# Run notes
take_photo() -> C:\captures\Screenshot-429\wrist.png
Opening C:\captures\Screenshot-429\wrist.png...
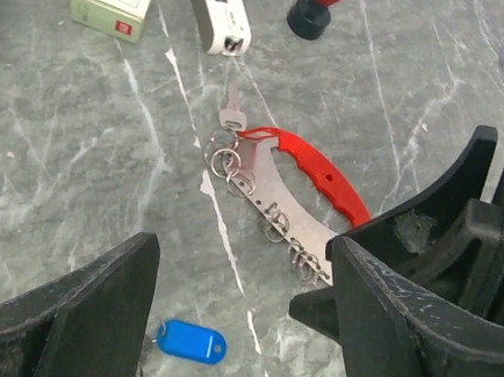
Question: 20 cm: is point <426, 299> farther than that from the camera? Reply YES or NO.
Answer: NO.

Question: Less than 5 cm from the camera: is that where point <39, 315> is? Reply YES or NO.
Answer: NO.

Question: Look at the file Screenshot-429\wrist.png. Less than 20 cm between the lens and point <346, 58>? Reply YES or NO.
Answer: NO.

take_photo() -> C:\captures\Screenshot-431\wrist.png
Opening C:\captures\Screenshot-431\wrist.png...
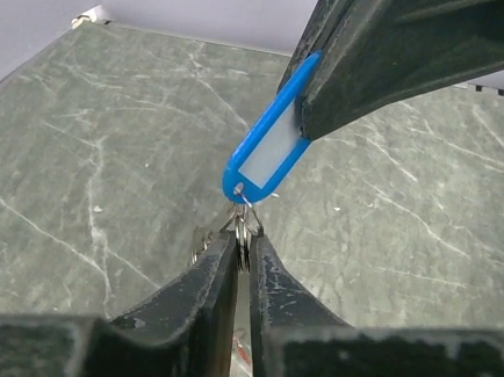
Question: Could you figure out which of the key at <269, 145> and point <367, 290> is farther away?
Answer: Point <367, 290>.

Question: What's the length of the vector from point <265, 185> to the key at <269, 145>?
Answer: About 1.4 cm.

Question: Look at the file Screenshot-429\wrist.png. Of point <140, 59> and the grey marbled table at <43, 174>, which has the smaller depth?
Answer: The grey marbled table at <43, 174>.

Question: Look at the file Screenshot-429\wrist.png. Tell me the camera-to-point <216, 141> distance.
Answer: About 37.5 cm.

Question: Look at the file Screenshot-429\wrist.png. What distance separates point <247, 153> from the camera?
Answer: About 38.0 cm.

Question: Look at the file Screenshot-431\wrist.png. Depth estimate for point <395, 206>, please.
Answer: About 47.0 cm.

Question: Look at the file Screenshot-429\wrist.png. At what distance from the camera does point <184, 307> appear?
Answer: About 31.1 cm.

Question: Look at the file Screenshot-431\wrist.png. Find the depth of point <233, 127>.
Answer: About 56.4 cm.

